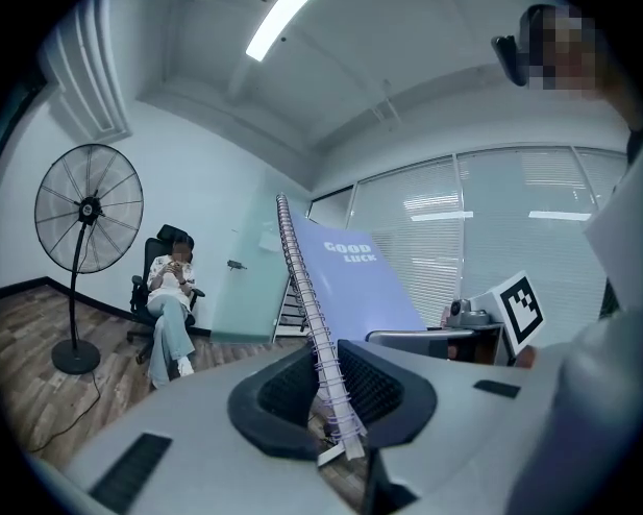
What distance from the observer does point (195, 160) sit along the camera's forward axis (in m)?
1.410

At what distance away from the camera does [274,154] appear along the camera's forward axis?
2.059 meters

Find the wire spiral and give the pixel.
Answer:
[320, 337]

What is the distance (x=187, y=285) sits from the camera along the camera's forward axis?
1191 millimetres

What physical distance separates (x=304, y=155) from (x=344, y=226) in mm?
1638

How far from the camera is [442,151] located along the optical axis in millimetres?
1032

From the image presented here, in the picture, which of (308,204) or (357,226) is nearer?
(357,226)

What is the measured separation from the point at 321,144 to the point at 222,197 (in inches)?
74.07

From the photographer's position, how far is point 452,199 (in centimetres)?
92.3

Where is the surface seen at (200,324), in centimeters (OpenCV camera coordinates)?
(-142.5, 78.6, 150.5)

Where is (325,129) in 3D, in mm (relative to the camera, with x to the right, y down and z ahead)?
(57, -2007, 2078)

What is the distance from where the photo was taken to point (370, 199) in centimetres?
154.4

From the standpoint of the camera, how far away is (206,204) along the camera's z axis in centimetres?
155.3

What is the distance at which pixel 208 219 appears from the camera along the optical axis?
1.577 m

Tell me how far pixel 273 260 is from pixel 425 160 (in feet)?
6.731

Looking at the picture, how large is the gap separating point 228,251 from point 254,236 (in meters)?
0.374

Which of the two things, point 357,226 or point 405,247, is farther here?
point 357,226

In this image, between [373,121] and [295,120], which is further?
[295,120]
